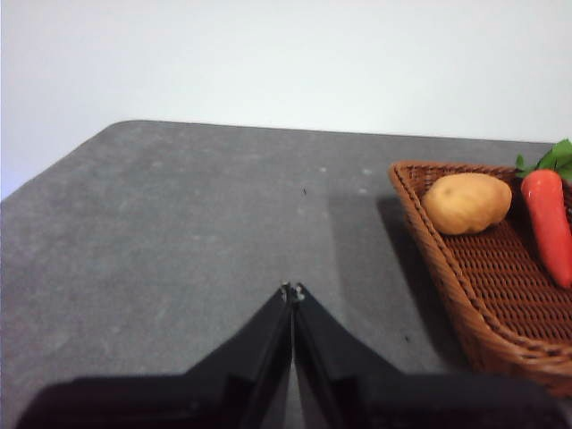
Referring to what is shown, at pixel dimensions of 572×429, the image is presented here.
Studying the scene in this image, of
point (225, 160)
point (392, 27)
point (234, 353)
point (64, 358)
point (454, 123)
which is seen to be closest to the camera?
point (234, 353)

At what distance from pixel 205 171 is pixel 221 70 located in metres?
0.232

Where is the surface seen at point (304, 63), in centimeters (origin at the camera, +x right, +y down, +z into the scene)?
(2.0, -26.0, 69.8)

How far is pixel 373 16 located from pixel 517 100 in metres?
0.307

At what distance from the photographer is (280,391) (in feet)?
0.344

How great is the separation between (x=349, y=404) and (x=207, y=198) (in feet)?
1.469

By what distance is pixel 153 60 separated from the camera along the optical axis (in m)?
0.695

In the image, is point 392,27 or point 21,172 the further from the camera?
point 21,172

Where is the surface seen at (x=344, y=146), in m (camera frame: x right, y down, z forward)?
(0.089, -0.119, 0.698)

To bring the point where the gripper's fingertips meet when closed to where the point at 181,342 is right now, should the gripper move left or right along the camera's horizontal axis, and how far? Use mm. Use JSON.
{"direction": "left", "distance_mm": 80}

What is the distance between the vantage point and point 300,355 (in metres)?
0.106

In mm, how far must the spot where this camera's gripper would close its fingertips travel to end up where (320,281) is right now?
235

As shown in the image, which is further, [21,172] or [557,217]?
[21,172]

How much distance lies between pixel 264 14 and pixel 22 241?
0.493 metres

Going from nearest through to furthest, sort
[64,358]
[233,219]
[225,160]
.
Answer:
[64,358]
[233,219]
[225,160]

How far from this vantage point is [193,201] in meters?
0.485

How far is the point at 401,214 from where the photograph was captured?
1.601 feet

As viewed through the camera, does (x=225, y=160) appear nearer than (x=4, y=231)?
No

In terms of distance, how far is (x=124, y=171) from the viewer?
553 mm

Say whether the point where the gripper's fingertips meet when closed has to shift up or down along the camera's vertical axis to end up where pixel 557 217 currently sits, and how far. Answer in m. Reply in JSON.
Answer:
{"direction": "up", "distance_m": 0.025}

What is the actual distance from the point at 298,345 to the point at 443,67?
709mm

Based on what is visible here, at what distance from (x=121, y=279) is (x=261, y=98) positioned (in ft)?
1.538

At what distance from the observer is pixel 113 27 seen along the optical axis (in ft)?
2.206

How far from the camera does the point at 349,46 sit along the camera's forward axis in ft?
2.249

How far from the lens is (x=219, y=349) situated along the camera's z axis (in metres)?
0.089

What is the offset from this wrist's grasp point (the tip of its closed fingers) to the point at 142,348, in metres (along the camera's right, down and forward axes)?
(-0.105, 0.066, 0.154)

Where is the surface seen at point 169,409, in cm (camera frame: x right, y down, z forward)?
(-1.6, 2.5, 5.2)
